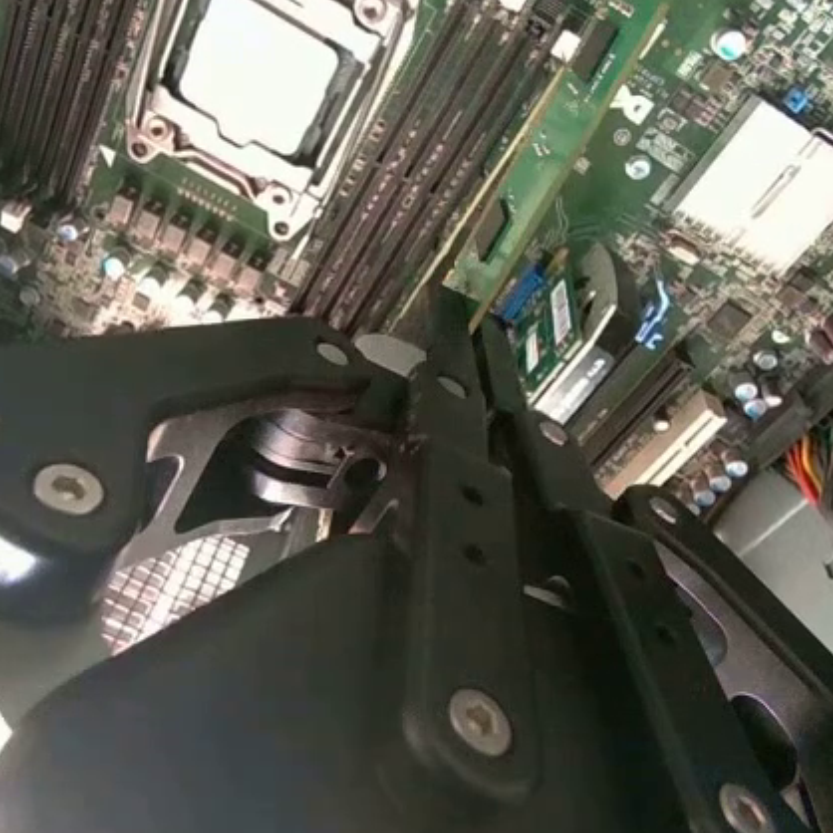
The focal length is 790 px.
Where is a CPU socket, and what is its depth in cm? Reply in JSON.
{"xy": [276, 48], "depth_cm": 24.6}
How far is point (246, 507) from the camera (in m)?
0.111
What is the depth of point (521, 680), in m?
0.072
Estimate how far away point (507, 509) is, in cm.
9.7
